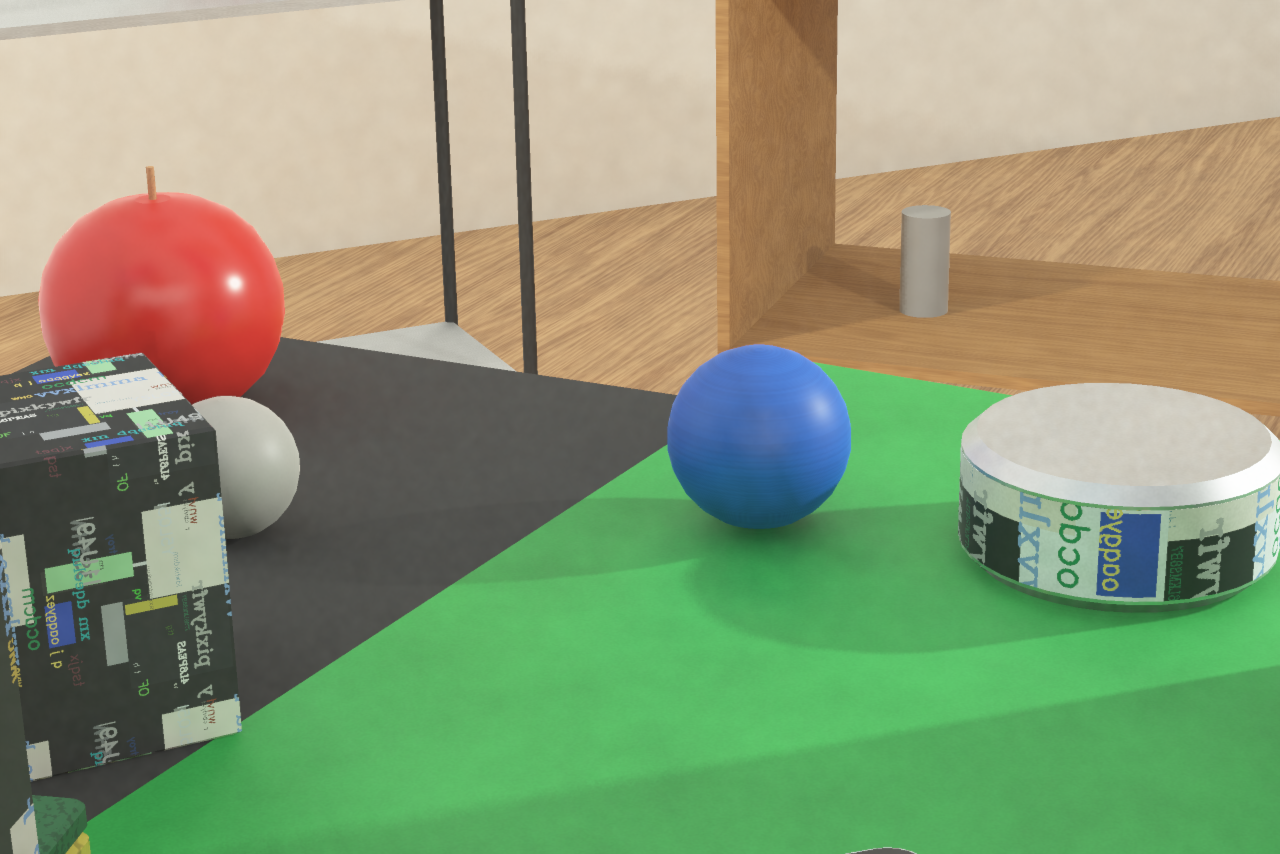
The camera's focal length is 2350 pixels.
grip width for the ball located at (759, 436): 2.0 in.
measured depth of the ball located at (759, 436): 24.7 in.
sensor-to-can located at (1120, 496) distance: 23.2 in.
